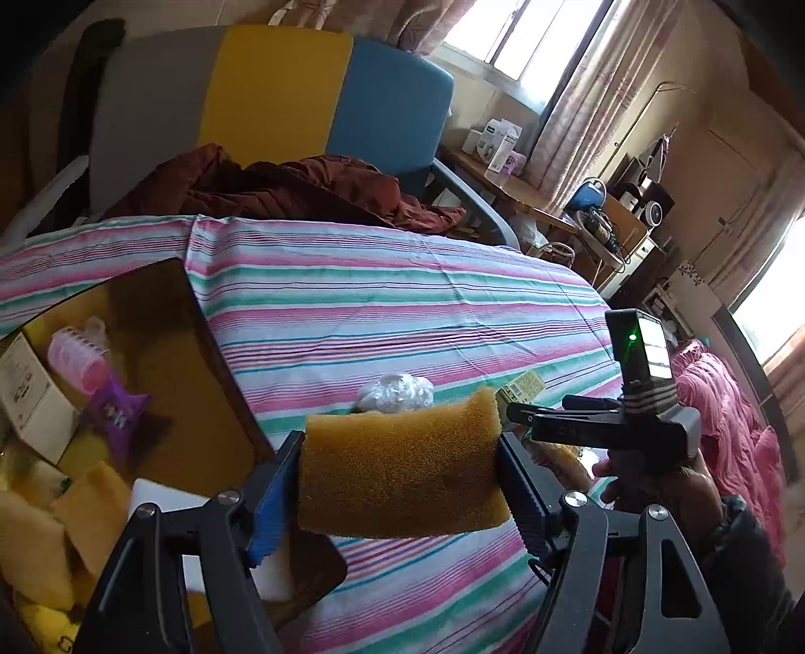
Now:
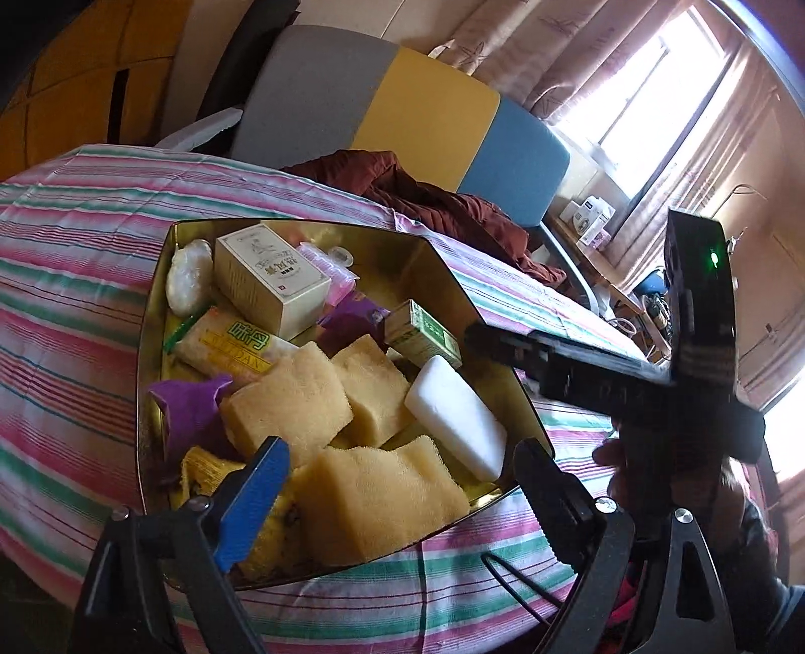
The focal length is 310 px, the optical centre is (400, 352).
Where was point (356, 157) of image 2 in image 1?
[167, 168]
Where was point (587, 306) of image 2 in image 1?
[502, 241]
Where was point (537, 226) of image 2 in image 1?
[430, 165]
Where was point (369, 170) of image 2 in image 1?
[183, 178]
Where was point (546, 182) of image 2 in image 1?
[429, 117]
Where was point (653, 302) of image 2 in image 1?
[590, 216]
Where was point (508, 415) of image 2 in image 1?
hidden
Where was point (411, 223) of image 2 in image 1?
[223, 222]
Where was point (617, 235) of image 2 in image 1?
[533, 155]
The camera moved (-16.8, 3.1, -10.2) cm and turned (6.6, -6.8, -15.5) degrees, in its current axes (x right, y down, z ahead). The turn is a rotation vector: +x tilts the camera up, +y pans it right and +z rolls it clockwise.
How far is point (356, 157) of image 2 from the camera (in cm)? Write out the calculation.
Match in image 1: (167, 168)
Lens distortion: too large to triangulate
Depth ≈ 52.5 cm
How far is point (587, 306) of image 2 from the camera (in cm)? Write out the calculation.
Match in image 1: (502, 241)
Lens distortion: too large to triangulate
Depth ≈ 80.6 cm
